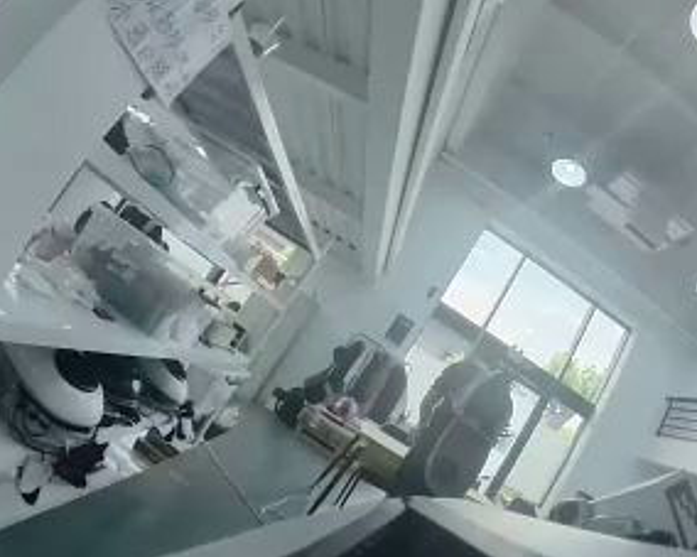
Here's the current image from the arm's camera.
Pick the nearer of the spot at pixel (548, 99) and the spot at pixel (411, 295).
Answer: the spot at pixel (548, 99)
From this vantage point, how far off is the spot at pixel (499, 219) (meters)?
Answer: 6.10 m
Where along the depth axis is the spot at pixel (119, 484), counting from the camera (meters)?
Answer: 1.40 m
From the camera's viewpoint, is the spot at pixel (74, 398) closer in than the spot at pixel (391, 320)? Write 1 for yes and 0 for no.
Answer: 1
